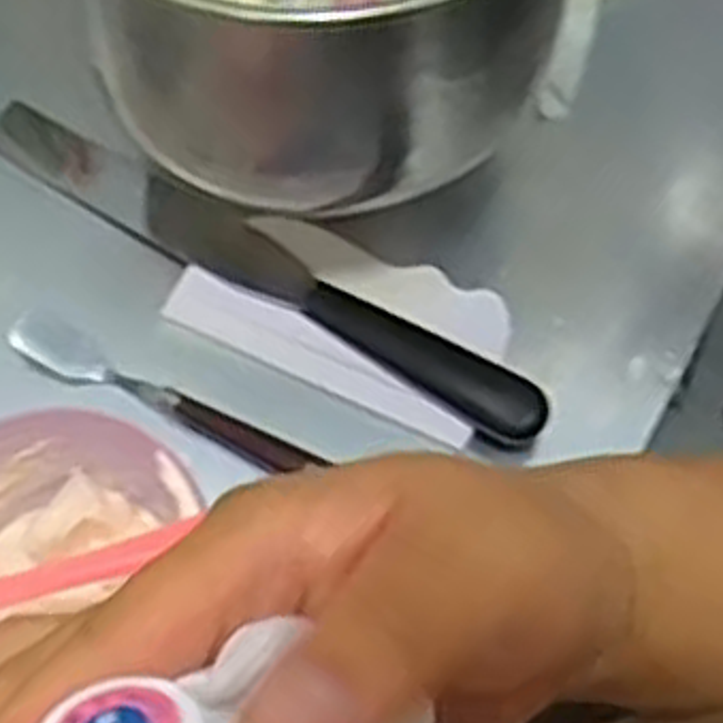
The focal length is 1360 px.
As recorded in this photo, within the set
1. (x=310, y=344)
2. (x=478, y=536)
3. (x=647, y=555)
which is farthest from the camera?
(x=310, y=344)

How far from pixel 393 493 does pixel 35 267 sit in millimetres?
785

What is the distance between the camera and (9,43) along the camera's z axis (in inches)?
38.28

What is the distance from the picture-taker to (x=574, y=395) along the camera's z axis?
1.72 metres

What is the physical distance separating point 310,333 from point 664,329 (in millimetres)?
1066

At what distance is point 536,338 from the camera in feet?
5.57

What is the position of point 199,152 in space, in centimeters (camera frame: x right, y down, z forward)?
(-7.0, -9.0, 58.0)

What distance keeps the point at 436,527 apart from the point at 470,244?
4.641 feet

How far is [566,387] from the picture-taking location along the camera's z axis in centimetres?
171.6

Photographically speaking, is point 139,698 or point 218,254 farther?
point 218,254

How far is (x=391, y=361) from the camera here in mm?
622

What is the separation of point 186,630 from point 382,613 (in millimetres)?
36

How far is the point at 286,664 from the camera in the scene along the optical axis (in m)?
0.21

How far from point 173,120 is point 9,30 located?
1.480ft

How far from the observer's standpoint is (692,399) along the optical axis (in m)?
1.62

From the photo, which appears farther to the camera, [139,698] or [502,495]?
[502,495]

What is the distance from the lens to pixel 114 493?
0.58 m

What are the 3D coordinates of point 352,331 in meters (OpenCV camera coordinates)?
(-0.004, -0.014, 0.629)

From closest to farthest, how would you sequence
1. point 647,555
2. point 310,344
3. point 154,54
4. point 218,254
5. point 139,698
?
point 139,698 < point 647,555 < point 154,54 < point 310,344 < point 218,254

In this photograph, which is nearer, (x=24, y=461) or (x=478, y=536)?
(x=478, y=536)

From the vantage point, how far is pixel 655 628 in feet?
0.97

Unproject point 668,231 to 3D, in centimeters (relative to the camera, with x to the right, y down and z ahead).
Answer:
(34.0, -14.6, 154.1)

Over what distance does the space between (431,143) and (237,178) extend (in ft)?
0.34
